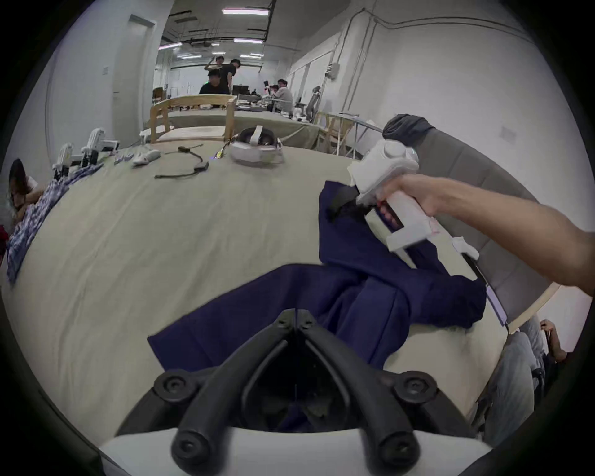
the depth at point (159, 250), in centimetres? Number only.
23
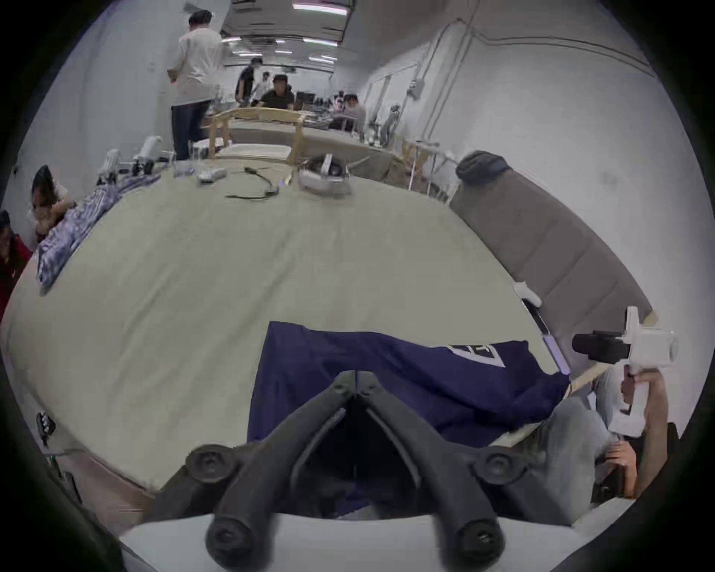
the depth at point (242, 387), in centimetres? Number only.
23
